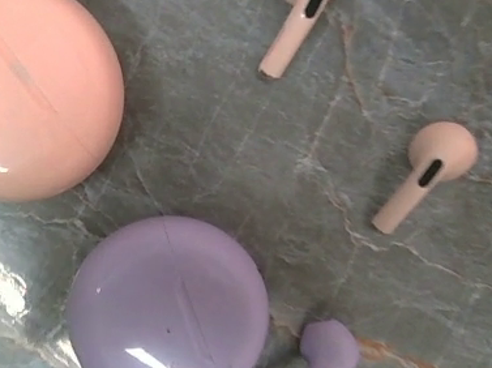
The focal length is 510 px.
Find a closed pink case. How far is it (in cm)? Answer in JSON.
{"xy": [7, 85], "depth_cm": 10.8}
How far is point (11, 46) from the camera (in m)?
0.107
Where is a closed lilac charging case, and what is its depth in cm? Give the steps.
Position in the image: (167, 311)
Edge pixels: (67, 314), (268, 314)
Size in pixels = 268 − 67 = 201 px
Actual size ≈ 4.9 cm
Distance from the camera = focal length × actual size ÷ size in pixels = 510 × 4.9 ÷ 201 = 12.4 cm
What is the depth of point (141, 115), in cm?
12.9
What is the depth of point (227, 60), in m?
0.128
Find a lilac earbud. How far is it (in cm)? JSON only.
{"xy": [330, 351], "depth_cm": 13.4}
